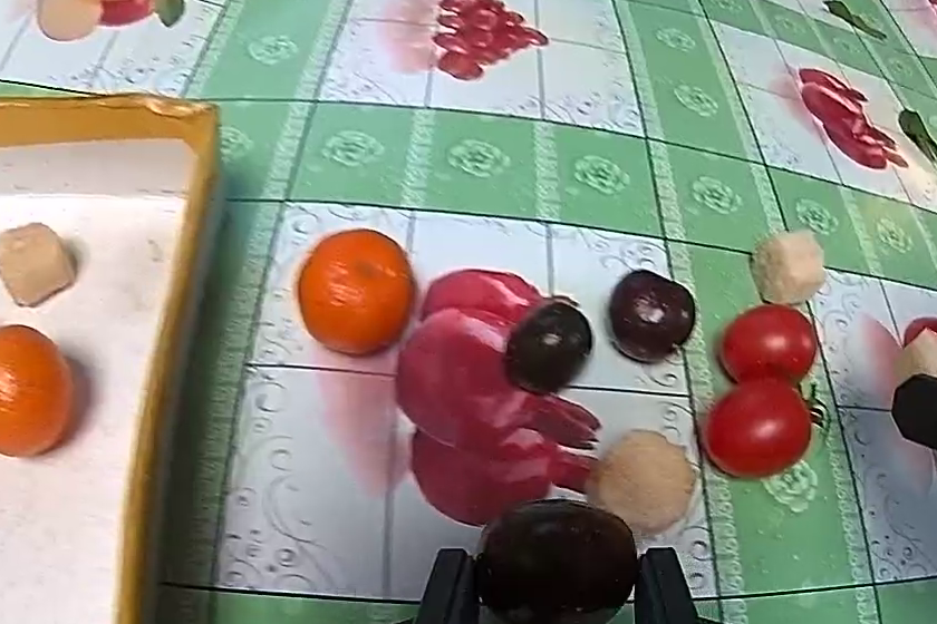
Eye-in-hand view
Answer true or false: the orange @ <355, 282> is to the left of the dark plum @ <553, 564>.
true

Which direction should the dark plum @ <553, 564> be pushed, toward the camera or away from the camera, so it ends up the same distance from the lens as the orange @ <355, 282>?
away from the camera

For a time-of-flight sensor at the lens, would the dark plum @ <553, 564> or the orange @ <355, 282> return its echo earlier? Answer the dark plum @ <553, 564> or the orange @ <355, 282>.
the dark plum

